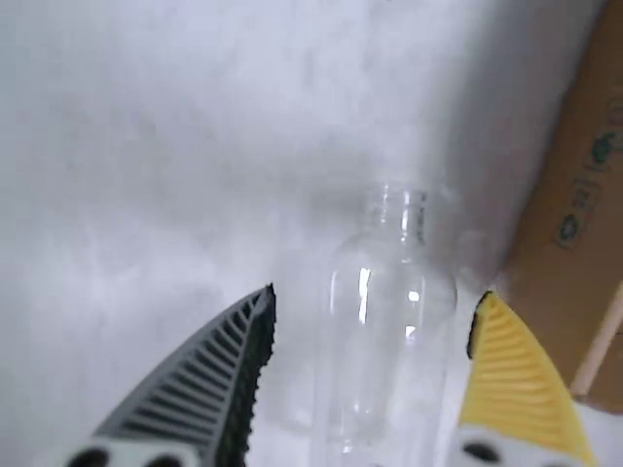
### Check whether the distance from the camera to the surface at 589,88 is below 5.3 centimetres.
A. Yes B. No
B

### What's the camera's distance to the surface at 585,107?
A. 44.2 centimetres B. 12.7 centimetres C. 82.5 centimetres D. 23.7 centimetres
B

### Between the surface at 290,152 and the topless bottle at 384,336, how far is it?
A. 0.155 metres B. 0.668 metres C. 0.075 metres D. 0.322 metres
C

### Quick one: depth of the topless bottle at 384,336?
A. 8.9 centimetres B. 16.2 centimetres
B

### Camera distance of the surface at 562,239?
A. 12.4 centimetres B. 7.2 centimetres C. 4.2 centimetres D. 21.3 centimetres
A

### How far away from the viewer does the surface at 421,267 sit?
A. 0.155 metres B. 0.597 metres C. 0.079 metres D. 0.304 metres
A

